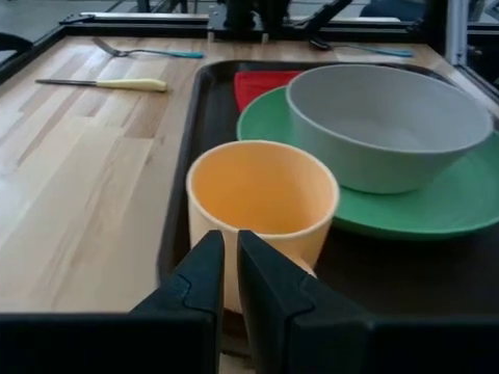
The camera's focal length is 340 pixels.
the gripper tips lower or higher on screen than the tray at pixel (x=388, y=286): Higher.
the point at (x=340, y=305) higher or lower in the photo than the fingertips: Lower.
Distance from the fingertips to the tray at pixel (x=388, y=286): 0.193 m.
